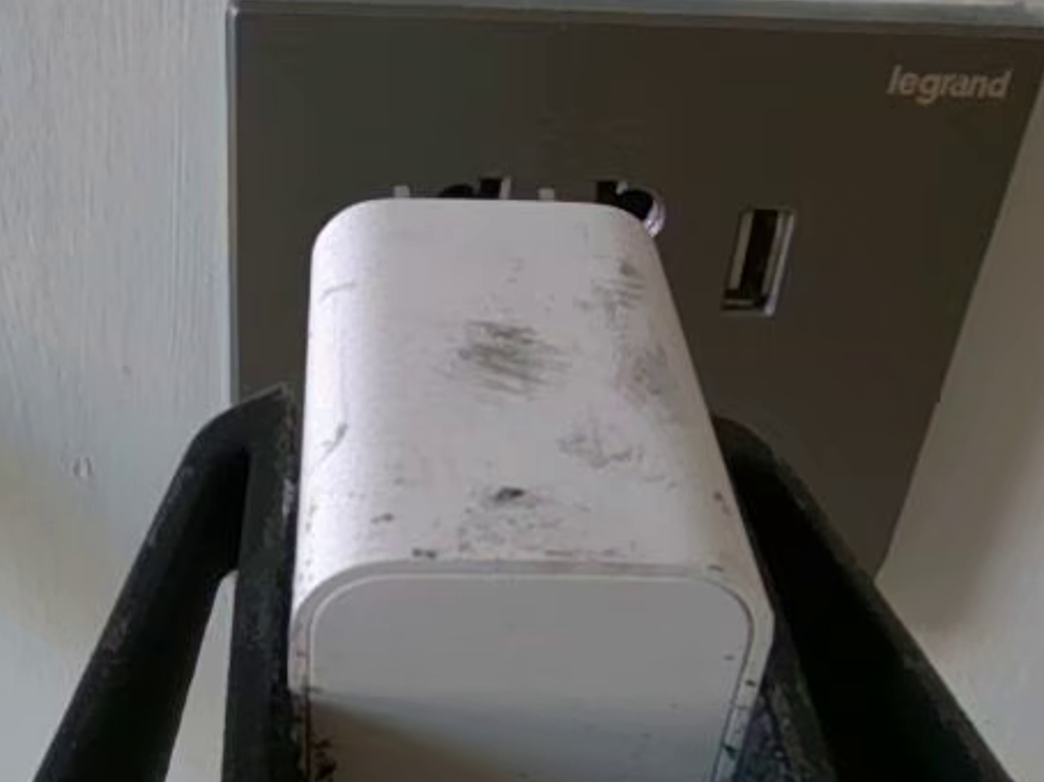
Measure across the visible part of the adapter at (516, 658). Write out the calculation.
Actual size ≈ 3.1 cm
Edge pixels: (290, 658), (766, 658)
Size in pixels = 766 - 290 = 476 px
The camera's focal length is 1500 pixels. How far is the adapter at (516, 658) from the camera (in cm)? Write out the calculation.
Depth = focal length * actual size / size in pixels = 1500 * 3.1 / 476 = 9.8 cm
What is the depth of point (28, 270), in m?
0.176
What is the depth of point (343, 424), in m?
0.105
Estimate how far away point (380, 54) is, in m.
0.152
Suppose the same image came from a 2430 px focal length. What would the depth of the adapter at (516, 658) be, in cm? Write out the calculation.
Depth = focal length * actual size / size in pixels = 2430 * 3.1 / 476 = 15.8 cm
